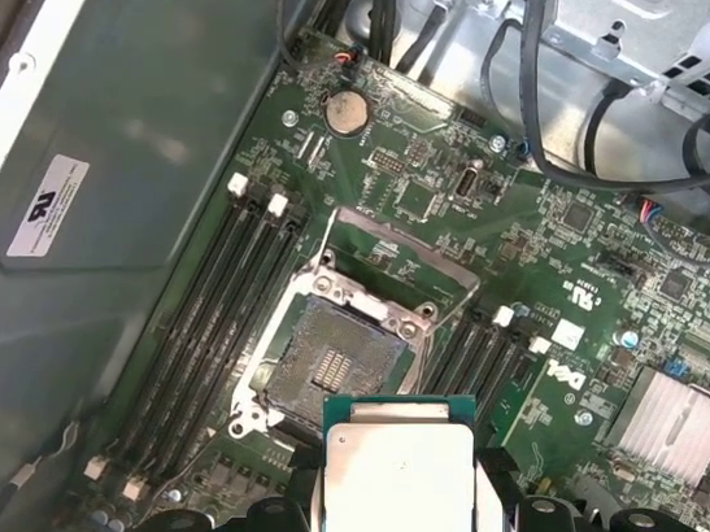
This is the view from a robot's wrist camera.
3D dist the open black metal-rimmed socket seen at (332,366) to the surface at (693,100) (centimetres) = 23
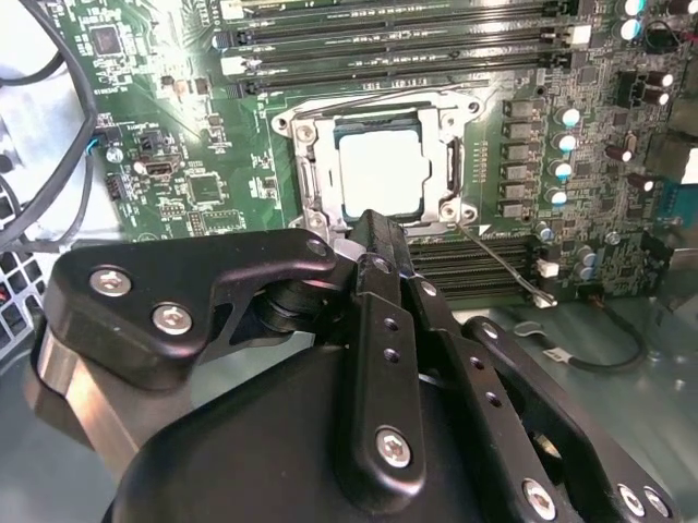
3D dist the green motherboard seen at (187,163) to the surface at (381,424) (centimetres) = 20
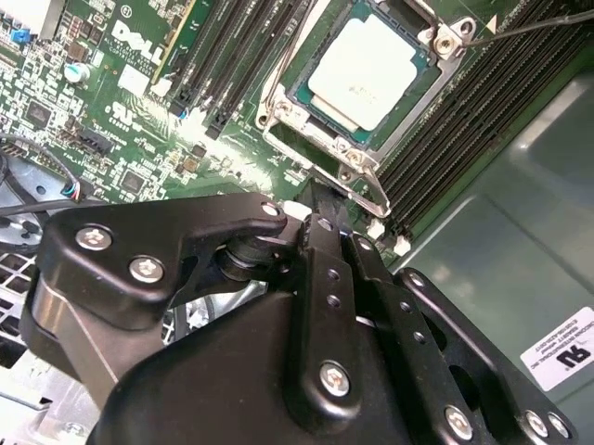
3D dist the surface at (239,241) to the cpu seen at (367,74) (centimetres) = 12
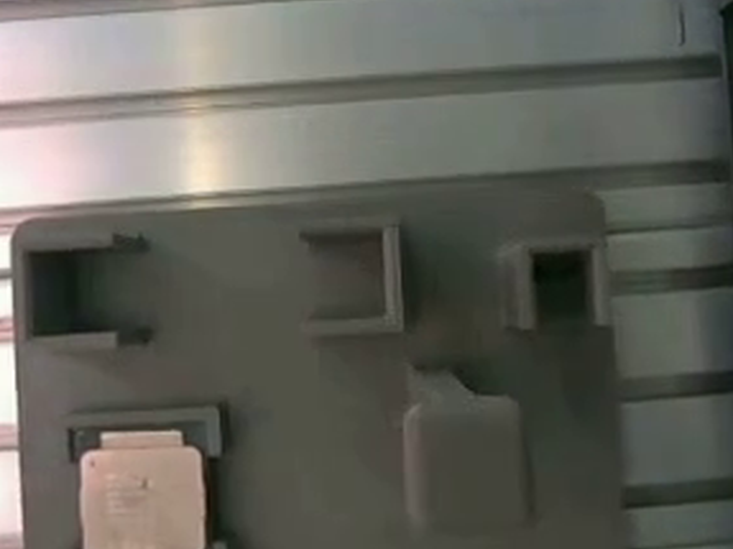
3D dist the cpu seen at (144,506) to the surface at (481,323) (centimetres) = 14
